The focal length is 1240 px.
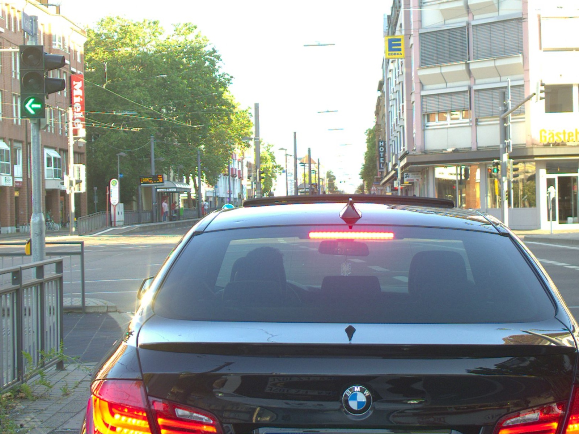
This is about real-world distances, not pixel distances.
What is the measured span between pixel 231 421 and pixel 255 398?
9 centimetres

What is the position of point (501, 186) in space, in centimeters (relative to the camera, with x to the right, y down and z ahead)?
(1010, -144, 5905)

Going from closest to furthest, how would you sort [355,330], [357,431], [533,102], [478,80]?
[357,431] < [355,330] < [533,102] < [478,80]

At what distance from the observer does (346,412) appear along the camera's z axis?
131 inches

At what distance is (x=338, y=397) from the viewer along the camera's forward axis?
10.7 feet

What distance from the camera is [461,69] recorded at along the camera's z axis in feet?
194

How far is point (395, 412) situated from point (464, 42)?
62.7 m

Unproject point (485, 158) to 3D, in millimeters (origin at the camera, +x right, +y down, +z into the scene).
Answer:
(9182, -2704, 58097)

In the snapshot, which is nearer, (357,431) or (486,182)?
(357,431)

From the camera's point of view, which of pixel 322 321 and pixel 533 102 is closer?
pixel 322 321

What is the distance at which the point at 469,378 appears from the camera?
328 cm

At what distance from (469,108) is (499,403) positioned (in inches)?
2236

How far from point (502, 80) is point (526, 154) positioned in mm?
3954

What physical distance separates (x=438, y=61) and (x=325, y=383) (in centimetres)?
5824

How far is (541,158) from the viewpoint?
56.1 m

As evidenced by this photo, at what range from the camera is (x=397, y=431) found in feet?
10.8

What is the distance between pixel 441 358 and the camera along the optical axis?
3.52 m

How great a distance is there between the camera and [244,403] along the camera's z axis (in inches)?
135

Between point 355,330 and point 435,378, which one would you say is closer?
point 435,378

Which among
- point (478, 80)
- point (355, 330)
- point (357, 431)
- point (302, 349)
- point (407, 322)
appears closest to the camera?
point (357, 431)

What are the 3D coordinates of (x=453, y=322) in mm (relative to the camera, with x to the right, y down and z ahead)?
(460, 293, 3469)

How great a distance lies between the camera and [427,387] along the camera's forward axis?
11.0 ft

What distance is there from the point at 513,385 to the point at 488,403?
0.10 metres
